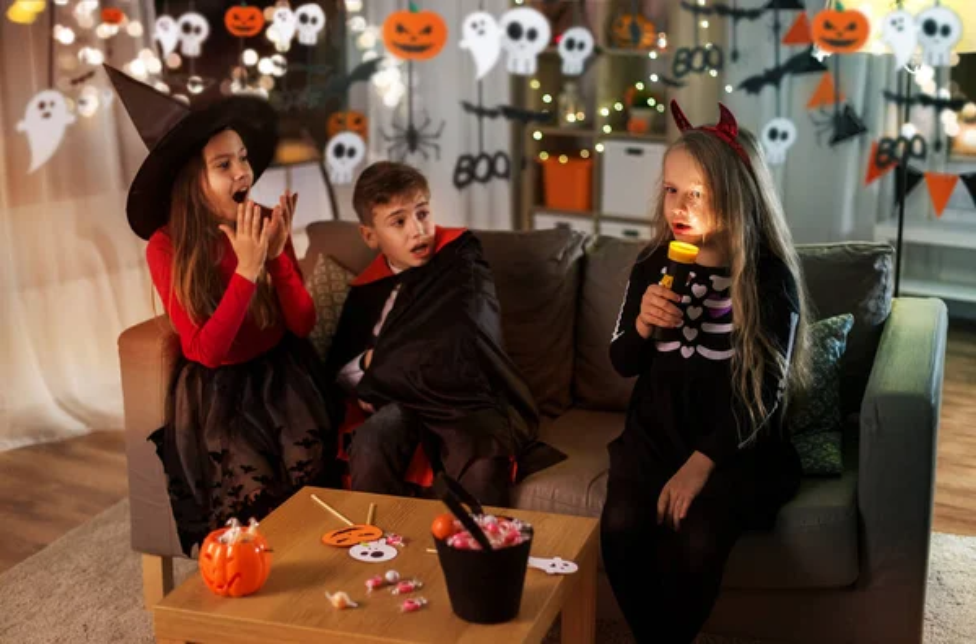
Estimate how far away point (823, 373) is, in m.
2.580
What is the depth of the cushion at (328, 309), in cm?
293.2
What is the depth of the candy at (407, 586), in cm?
189.6
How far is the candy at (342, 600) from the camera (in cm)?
184.5
